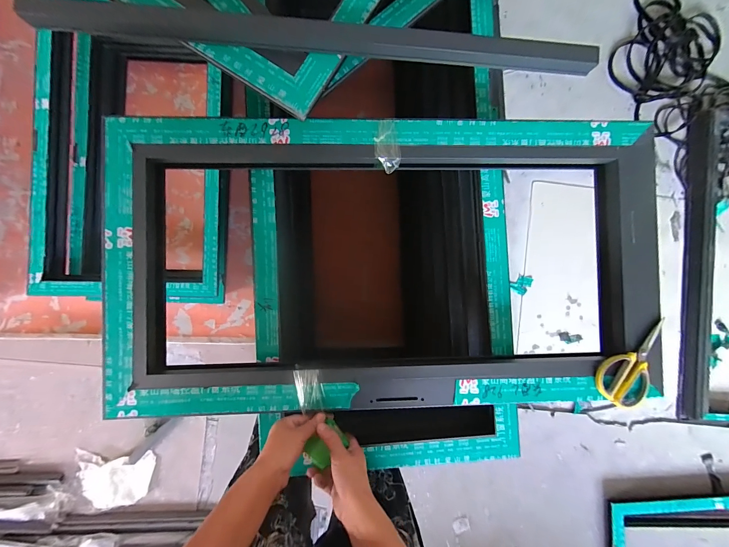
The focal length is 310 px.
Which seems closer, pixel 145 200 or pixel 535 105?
pixel 145 200

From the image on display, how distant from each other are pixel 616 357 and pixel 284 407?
1.861 ft

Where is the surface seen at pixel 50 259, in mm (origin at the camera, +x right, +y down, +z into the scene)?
(-1010, -46, 988)

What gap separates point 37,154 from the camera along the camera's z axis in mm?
978

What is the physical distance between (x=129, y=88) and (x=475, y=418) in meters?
1.787

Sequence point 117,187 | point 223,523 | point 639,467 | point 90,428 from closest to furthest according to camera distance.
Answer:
1. point 223,523
2. point 117,187
3. point 90,428
4. point 639,467

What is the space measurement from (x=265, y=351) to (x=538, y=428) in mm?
1275

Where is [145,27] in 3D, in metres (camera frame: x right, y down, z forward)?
(-0.332, -0.374, 0.466)

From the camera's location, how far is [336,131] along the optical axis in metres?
0.509

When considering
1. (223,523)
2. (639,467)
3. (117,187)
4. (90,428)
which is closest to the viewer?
(223,523)

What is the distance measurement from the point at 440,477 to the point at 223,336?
3.444 ft

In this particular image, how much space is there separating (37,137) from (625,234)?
5.307 ft

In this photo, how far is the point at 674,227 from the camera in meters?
1.356

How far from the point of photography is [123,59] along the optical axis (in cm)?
116.3

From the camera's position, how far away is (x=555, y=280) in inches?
52.87

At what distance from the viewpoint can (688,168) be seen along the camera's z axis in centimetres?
134.7

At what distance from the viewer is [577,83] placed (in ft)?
4.261

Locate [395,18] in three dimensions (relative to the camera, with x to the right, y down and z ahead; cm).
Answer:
(5.2, -43.5, 52.4)

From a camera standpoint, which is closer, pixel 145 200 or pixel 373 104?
pixel 145 200

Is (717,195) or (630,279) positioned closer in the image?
(630,279)

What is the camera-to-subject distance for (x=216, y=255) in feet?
3.309

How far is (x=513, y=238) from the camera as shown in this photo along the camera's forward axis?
1.349 metres

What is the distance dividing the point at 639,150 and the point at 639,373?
0.377 metres
